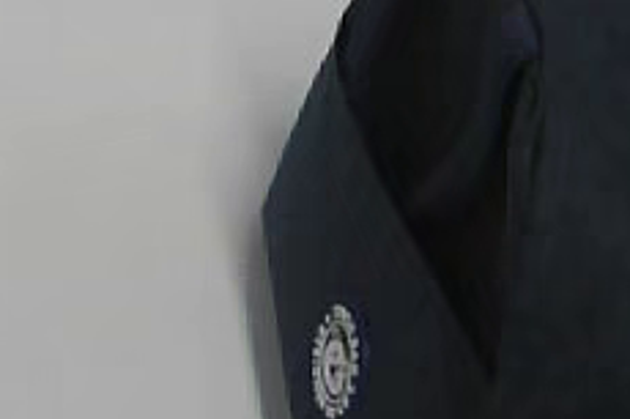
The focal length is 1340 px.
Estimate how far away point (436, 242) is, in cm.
35.7
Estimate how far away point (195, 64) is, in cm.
61.0
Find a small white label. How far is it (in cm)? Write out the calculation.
Position in the image: (335, 360)
Edge pixels: (336, 305), (336, 417)
Span in the image = 417 - 305 = 112 px
Real span: about 3.3 cm
Distance from the camera = focal length * real span / span in the image = 1340 * 3.3 / 112 = 39.5 cm
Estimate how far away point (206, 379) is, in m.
0.48
